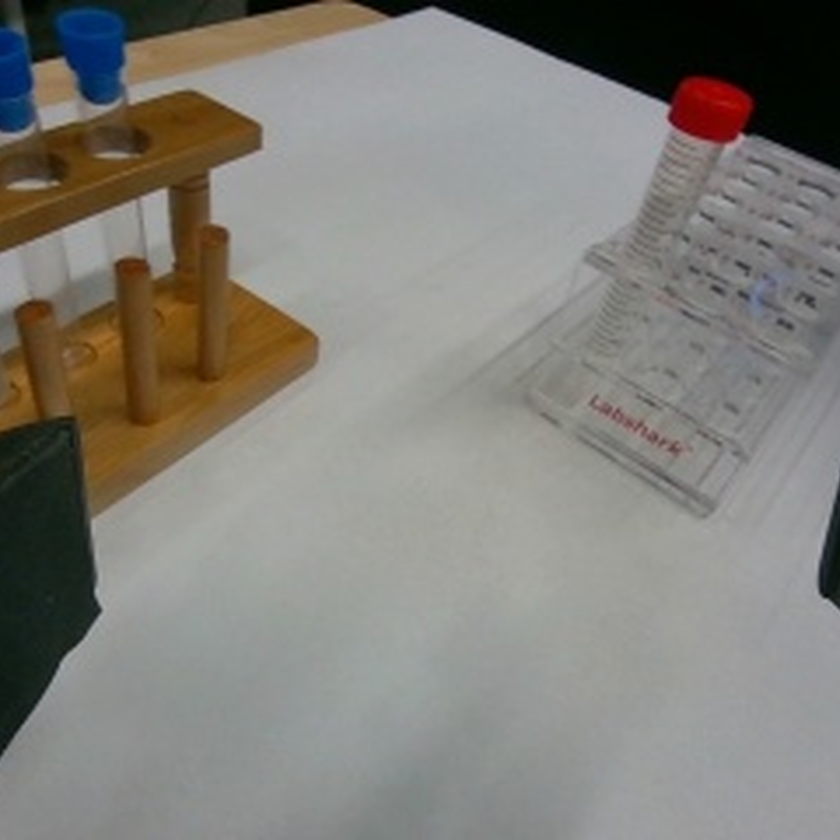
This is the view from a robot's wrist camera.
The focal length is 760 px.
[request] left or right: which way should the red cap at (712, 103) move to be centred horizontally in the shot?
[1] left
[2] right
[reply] 1
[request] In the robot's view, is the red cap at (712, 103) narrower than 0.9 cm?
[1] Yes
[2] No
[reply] 2
